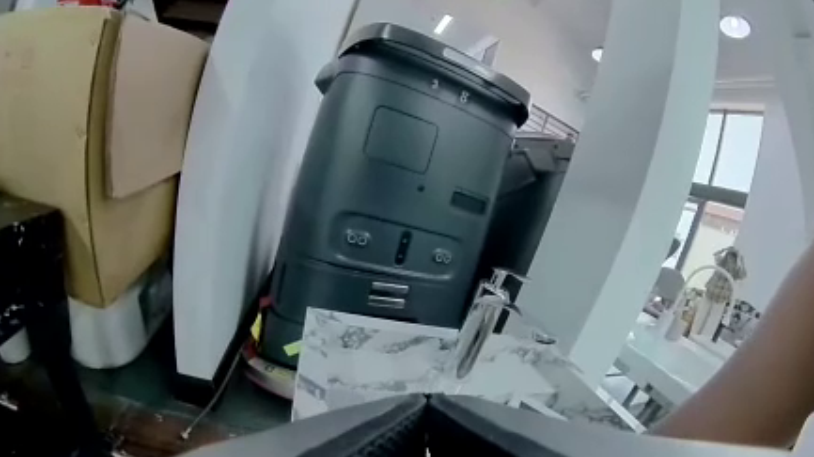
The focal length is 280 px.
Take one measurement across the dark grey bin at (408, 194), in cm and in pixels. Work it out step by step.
Physical span ≈ 53.4 cm
Edge pixels: (293, 186), (489, 230)
Span in pixels = √((489 - 293)² + (230 - 186)²) = 201 px
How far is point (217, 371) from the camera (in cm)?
63.1
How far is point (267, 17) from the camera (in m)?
0.40
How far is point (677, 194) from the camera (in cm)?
51.3
